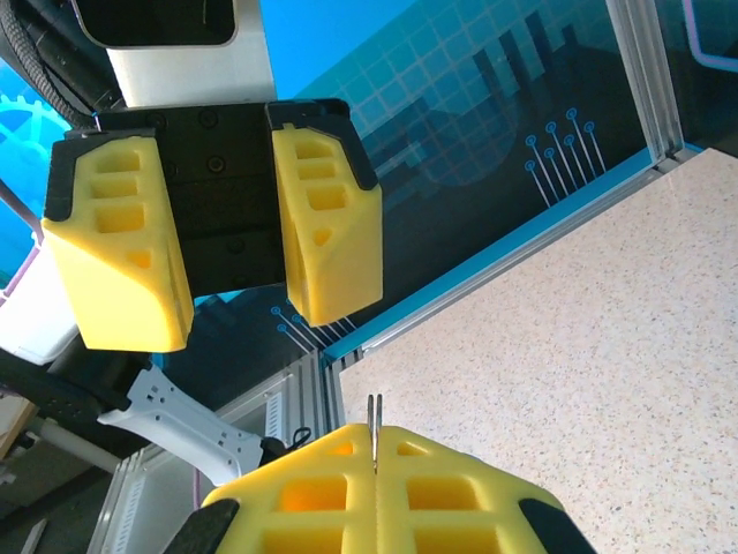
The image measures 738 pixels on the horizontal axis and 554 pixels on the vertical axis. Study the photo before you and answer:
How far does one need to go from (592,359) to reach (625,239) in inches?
8.19

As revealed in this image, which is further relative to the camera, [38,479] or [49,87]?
[38,479]

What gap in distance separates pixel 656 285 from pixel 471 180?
32.4 centimetres

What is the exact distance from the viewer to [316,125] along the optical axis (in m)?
0.14

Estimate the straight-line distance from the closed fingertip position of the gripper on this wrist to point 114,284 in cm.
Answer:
6.5

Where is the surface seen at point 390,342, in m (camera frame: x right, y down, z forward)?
(0.035, 0.107, 0.805)

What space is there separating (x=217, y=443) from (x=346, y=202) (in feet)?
1.60

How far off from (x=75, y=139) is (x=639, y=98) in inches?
32.22

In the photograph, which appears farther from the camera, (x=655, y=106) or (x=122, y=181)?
(x=655, y=106)

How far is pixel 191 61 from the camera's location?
0.468 ft

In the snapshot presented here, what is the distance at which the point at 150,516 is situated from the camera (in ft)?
2.82

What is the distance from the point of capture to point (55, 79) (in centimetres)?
19.6

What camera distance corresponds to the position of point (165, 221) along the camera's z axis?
0.342 feet

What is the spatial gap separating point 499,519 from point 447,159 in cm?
72.5

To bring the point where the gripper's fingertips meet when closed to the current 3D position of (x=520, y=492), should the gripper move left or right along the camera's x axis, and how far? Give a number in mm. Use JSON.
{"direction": "right", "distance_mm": 20}

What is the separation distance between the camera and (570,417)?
532 millimetres

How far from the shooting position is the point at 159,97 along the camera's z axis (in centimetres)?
14.7

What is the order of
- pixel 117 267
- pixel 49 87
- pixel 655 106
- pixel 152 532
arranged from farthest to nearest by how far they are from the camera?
pixel 152 532
pixel 655 106
pixel 49 87
pixel 117 267

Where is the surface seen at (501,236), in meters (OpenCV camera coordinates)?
(0.241, -0.084, 0.835)

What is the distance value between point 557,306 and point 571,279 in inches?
2.01

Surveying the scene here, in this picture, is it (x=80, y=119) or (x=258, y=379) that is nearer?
(x=80, y=119)

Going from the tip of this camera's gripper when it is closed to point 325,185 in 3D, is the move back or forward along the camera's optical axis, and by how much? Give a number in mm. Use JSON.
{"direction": "forward", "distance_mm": 27}

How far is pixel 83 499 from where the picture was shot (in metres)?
2.50

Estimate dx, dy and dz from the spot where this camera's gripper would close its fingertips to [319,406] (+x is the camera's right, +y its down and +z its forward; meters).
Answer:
(-0.090, 0.185, 0.699)

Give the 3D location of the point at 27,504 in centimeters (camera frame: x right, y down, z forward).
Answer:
(-211.4, 137.3, 275.3)

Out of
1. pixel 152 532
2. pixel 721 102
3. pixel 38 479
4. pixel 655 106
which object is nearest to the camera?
pixel 721 102

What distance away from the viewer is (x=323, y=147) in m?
0.13
